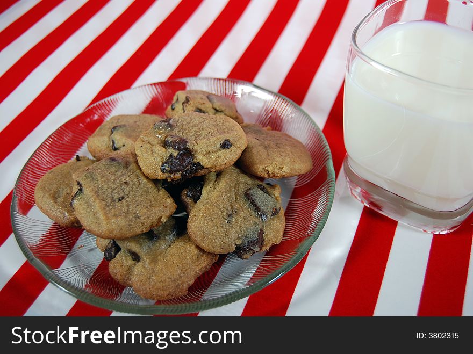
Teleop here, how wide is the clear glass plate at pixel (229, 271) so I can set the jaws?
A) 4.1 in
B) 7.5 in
B) 7.5 in
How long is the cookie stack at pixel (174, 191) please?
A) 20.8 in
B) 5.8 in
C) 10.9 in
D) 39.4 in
B) 5.8 in
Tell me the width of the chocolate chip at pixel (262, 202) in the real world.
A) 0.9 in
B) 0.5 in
B) 0.5 in
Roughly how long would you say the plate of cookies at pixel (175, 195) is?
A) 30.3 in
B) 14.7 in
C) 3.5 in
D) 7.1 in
D) 7.1 in
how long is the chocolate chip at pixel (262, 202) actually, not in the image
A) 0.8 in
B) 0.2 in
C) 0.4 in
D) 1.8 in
A) 0.8 in
